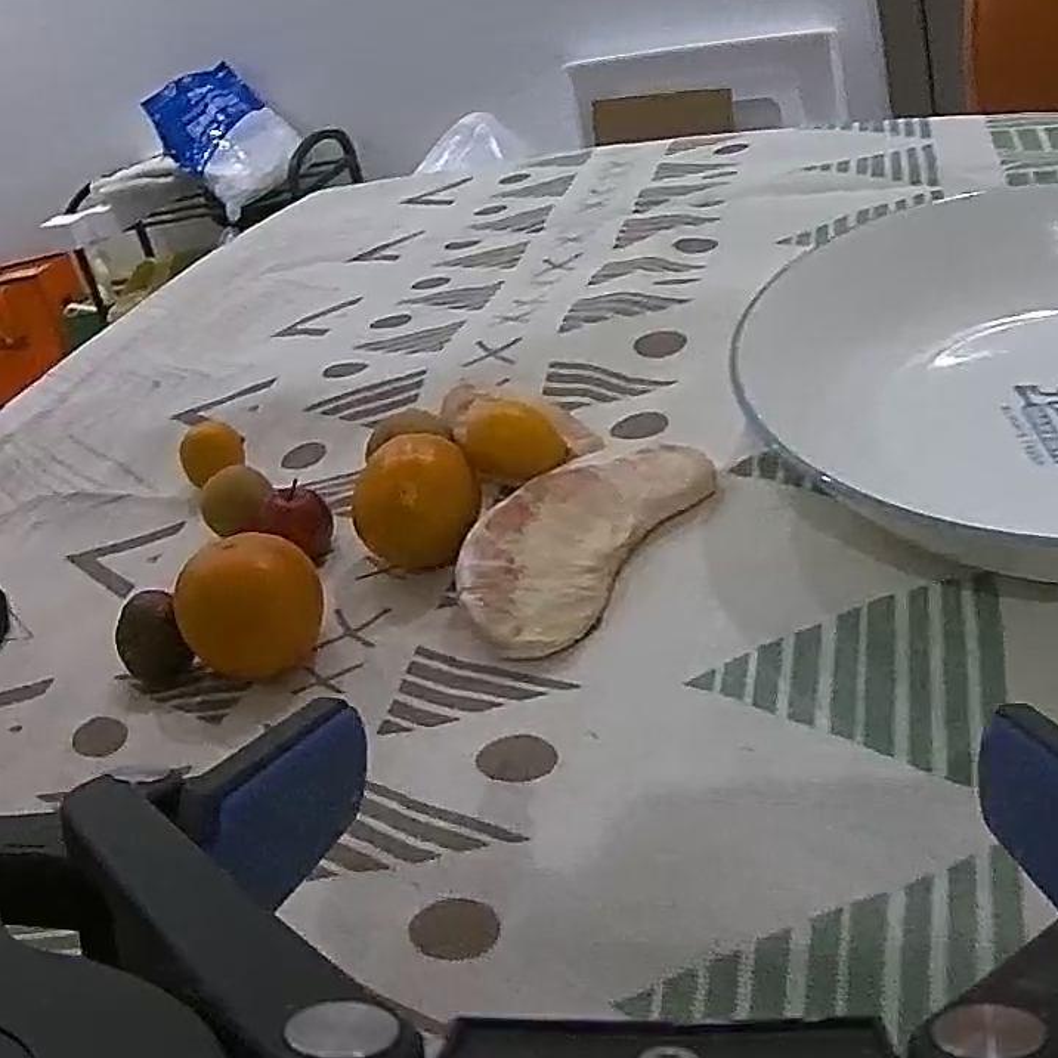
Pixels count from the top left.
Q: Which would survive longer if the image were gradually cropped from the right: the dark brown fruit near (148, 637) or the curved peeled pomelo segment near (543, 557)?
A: the dark brown fruit
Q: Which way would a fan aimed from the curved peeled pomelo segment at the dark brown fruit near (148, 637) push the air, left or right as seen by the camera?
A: left
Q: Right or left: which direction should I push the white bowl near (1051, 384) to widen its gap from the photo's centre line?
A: right
